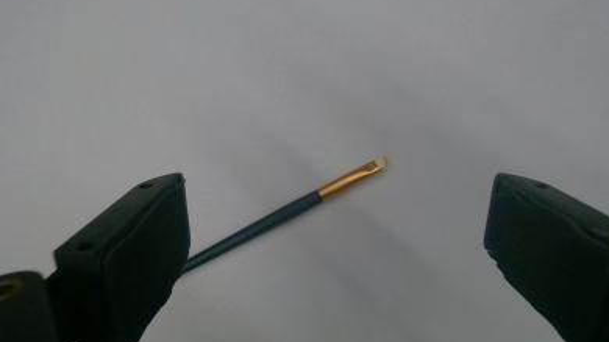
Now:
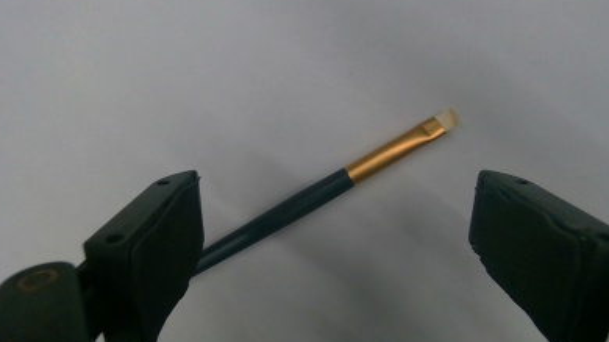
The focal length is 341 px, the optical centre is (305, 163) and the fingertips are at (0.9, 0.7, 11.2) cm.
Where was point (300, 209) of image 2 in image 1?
[285, 216]
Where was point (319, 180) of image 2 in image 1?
[298, 198]
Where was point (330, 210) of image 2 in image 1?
[306, 218]
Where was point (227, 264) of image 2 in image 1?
[216, 263]
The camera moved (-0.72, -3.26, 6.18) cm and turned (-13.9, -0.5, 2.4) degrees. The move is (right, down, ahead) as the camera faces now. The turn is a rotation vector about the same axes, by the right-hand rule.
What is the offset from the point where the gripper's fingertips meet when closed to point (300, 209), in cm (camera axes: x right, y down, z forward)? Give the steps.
Match in image 1: (285, 216)
Lens distortion: small
With the camera's turn undone = (285, 216) rotated by (13.9, 0.5, -2.4) degrees = (289, 134)
Parallax in y = 134 − 209 = -75 px
Pixels from centre = 134 − 163 = -29 px
Depth = (focal length × move down − pixels from centre × move ahead) / parallax = (341 × (-3.26) − (-29) × 6.18) / (-75) = (-1111.66 − (-179.22)) / (-75) = -932.44 / (-75) = 12.4 cm
Right of the camera = (x − centre x) × depth / focal length = (300 − 305) × 12.4 / 341 = -0.2 cm
Down from the camera = (y − centre y) × depth / focal length = (209 − 163) × 12.4 / 341 = 1.7 cm
From the fingertips = (right, down, depth) − fingertips = (-0.2, 1.7, 12.4) − (0.9, 0.7, 11.2) = (-1.1, 1.0, 1.2) cm
Between the fingers? maybe
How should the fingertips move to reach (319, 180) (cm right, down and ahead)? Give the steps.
Match in image 1: (298, 198)
Lens distortion: small
With the camera's turn undone = (298, 198) rotated by (13.9, 0.5, -2.4) degrees = (301, 115)
Parallax in y = 115 − 180 = -65 px
Pixels from centre = 115 − 163 = -48 px
Depth = (focal length × move down − pixels from centre × move ahead) / parallax = (341 × (-3.26) − (-48) × 6.18) / (-65) = (-1111.66 − (-296.64)) / (-65) = -815.02 / (-65) = 12.5 cm
Right of the camera = (x − centre x) × depth / focal length = (319 − 305) × 12.5 / 341 = 0.5 cm
Down from the camera = (y − centre y) × depth / focal length = (180 − 163) × 12.5 / 341 = 0.6 cm
From the fingertips = (right, down, depth) − fingertips = (0.5, 0.6, 12.5) − (0.9, 0.7, 11.2) = (-0.4, -0.1, 1.3) cm
Between the fingers? maybe
